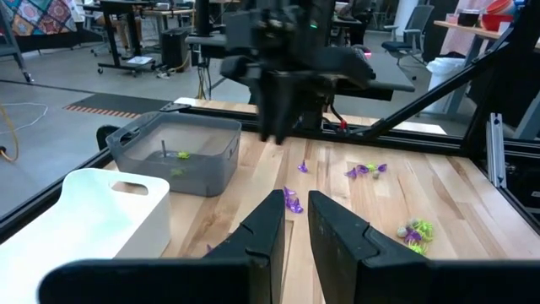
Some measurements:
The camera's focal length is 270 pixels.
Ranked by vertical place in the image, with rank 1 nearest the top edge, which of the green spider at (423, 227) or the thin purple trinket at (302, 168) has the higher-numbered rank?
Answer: the green spider
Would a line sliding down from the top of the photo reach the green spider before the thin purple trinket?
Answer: no
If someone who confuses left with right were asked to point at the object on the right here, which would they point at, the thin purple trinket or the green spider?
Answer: the thin purple trinket
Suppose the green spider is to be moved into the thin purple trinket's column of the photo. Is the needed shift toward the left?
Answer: yes
